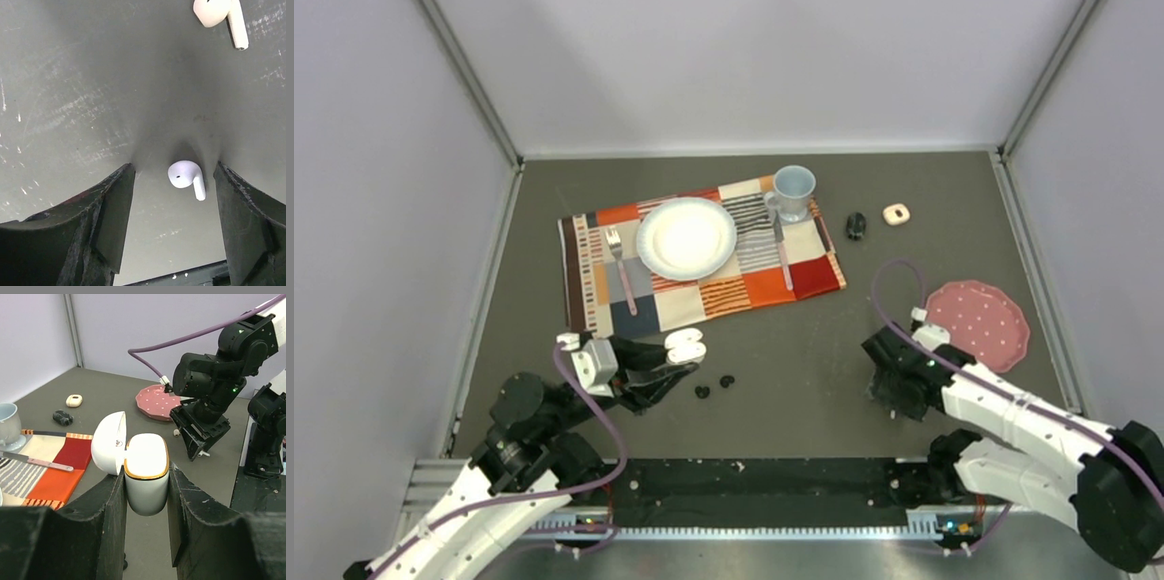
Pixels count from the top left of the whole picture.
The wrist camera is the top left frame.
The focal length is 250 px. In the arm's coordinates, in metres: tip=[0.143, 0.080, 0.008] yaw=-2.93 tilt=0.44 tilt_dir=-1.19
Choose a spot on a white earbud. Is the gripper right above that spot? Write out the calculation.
White earbud: pixel (185, 176)
Where the gripper would land: (174, 168)
Gap right in the image ~ 0.007 m
Gap up in the image ~ -0.004 m
Image right, in the arm's axes = (cos(yaw), sin(yaw)) = (cos(-2.93), sin(-2.93)) = (-0.978, -0.210)
Image up, in the arm's axes = (-sin(yaw), cos(yaw)) = (0.210, -0.978)
Move = gap right * image right + gap up * image up = 0.007 * (-0.978, -0.210) + (-0.004) * (0.210, -0.978) = (-0.008, 0.002) m
New position = tip + move = (0.143, 0.080) + (-0.008, 0.002) = (0.135, 0.082) m
Distance to move = sqrt((-0.008)**2 + 0.002**2) = 0.008 m
Lined up (within 0.02 m)? 0.008 < 0.02, so yes
